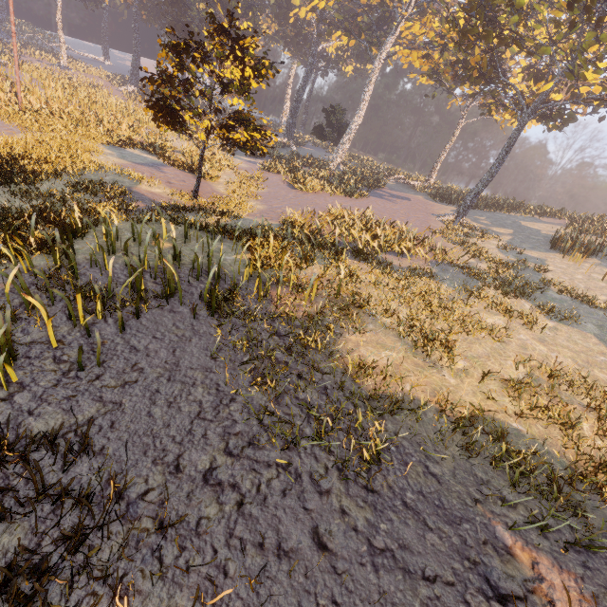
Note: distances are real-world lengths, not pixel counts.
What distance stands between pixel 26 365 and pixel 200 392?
8.89 feet

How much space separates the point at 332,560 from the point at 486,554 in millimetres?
1916

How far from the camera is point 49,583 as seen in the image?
2787 mm

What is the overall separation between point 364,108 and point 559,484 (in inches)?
1509

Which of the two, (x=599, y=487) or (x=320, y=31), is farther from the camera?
(x=320, y=31)

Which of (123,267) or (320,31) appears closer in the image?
(123,267)

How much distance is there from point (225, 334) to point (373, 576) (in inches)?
179

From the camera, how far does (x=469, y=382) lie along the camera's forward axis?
6496 mm

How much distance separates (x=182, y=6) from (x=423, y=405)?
178ft

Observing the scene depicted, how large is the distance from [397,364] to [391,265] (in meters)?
5.72

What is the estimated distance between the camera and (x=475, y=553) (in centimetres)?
364

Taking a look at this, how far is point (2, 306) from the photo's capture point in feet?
17.1

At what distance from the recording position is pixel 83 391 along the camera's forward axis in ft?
15.0

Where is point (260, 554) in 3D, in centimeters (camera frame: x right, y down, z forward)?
(-46, 270, 327)

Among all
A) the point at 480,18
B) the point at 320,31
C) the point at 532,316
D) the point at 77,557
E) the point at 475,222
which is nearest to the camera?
the point at 77,557

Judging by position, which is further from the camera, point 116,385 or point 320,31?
point 320,31

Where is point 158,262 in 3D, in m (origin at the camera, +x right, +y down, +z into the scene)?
(-3.98, -1.13, 8.34)

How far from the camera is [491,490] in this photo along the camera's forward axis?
4387 millimetres

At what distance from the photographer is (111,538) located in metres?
3.15

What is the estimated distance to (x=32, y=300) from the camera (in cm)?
482

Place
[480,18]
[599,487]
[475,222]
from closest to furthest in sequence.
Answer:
1. [599,487]
2. [480,18]
3. [475,222]

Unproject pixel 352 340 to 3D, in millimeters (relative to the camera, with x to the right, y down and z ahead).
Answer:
(1140, 874, 7082)

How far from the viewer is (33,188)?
11.1 metres
